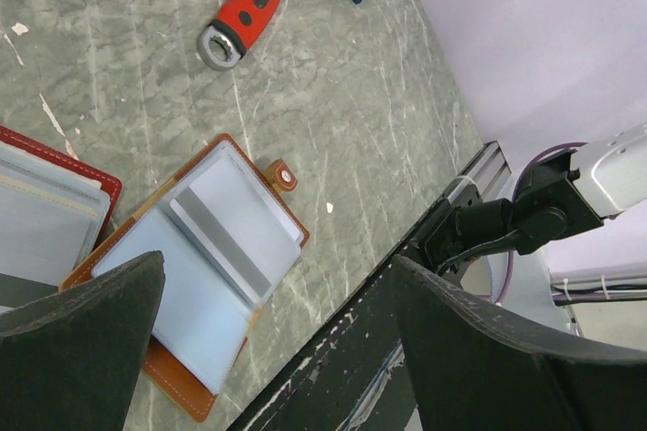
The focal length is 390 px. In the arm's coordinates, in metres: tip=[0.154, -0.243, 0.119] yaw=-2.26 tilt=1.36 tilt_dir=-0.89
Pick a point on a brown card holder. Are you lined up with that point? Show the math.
Brown card holder: at (166, 371)
Where the gripper would land if lowered straight down: (154, 298)
Offset right in the picture ≈ 0.003 m
Offset up in the picture ≈ -0.039 m
Picture right, in the arm's axes = (cos(yaw), sin(yaw)) = (cos(-2.26), sin(-2.26)) = (-0.636, -0.772)
Picture up, in the arm's axes = (-sin(yaw), cos(yaw)) = (0.772, -0.636)
Move = offset right × picture right + offset up × picture up = 0.003 × (-0.636, -0.772) + (-0.039) × (0.772, -0.636) = (-0.032, 0.022) m
Goal = tip + move = (0.154, -0.243) + (-0.032, 0.022) = (0.122, -0.221) m
Length of the move = √((-0.032)² + 0.022²) = 0.039 m
Lined up (within 0.02 m)? 0.039 ≥ 0.02, so no
